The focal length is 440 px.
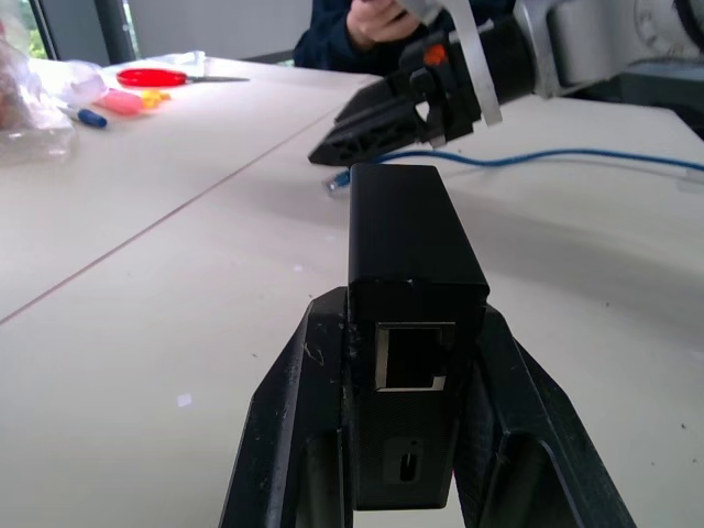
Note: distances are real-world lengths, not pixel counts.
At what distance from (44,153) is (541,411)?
0.418 metres

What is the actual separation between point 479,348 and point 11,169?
390 millimetres

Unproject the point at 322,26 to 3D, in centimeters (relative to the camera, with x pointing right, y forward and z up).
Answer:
(-4.8, 71.5, 40.1)

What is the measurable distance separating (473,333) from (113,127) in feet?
1.489

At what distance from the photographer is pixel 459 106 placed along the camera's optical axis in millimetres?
222

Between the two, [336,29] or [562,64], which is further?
[336,29]

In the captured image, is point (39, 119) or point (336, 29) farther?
point (336, 29)

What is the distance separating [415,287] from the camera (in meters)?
0.065

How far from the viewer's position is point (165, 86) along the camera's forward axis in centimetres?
56.4

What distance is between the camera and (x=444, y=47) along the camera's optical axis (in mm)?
215

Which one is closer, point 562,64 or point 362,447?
point 362,447

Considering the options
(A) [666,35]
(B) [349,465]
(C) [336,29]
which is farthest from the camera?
(C) [336,29]

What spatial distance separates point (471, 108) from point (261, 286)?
14.0 centimetres

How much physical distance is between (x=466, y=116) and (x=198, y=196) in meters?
0.182

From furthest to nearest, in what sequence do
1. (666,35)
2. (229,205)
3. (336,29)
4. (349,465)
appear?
(336,29)
(229,205)
(666,35)
(349,465)

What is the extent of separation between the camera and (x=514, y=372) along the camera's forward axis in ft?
0.220

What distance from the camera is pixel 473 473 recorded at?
2.74 inches

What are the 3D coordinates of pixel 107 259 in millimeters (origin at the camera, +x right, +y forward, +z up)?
(-132, 233, 4)

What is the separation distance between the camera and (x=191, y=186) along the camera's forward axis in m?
0.307

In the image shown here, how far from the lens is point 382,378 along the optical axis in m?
0.071

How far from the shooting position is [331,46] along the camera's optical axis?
0.695 m

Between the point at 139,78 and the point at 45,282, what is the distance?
450mm

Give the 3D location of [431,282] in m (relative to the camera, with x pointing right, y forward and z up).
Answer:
(0.012, 0.065, -0.002)
